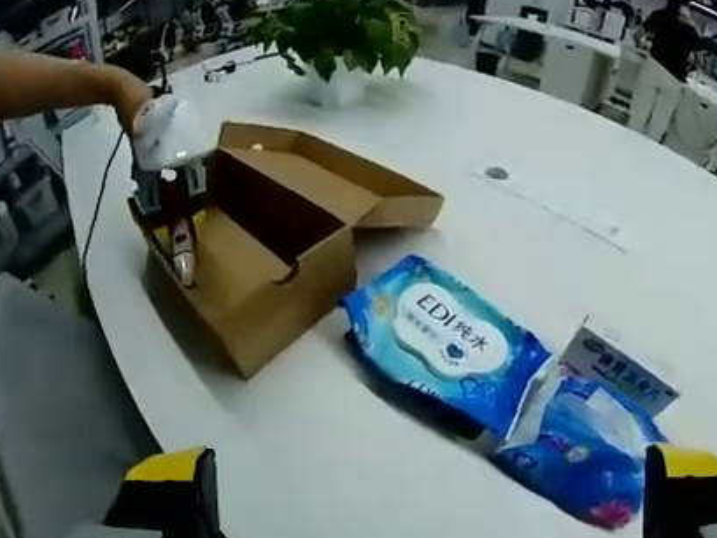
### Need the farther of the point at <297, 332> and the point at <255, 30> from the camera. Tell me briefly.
The point at <255, 30>.

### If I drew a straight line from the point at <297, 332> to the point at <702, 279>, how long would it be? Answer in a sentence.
My estimate is 0.570 metres.

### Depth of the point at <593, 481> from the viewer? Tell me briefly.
0.196 metres or so.

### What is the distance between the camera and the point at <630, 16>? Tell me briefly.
3.072 metres from the camera.

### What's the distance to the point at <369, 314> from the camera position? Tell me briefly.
0.329 metres or so.

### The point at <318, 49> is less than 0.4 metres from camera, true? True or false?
false

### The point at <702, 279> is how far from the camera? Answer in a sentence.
Its depth is about 0.374 metres.

